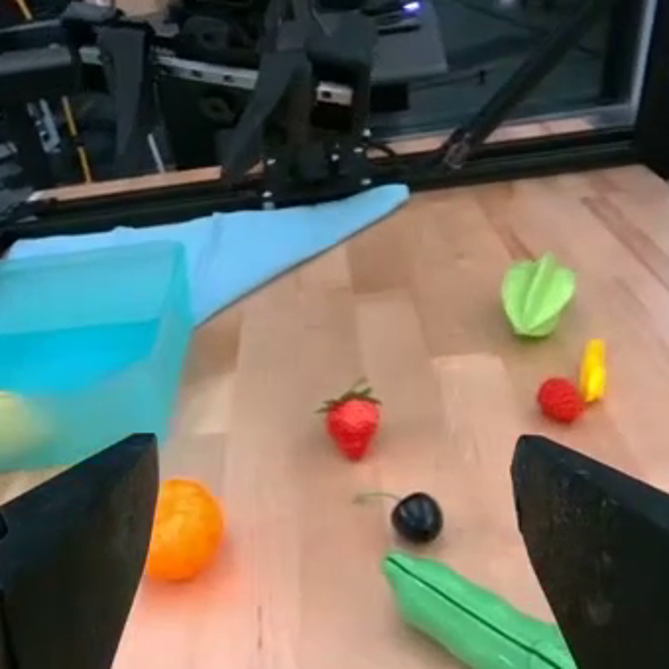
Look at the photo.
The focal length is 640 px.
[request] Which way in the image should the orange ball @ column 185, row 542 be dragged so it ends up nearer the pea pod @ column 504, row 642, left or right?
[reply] right
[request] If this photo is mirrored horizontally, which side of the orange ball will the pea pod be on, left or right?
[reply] left
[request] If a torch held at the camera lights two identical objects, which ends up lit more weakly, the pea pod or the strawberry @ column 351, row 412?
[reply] the strawberry
